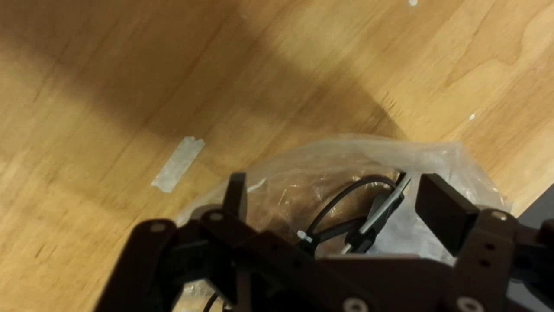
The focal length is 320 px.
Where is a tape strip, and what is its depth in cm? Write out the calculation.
Location: (178, 165)
Edges: (159, 189), (196, 138)
Size in pixels = √((196 - 159)² + (189 - 138)²) = 63 px
Actual size ≈ 4.1 cm
Distance = focal length · actual size / size in pixels = 320 · 4.1 / 63 = 20.8 cm
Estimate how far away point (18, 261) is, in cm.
19.8
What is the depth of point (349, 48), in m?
0.204
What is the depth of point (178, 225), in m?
0.217
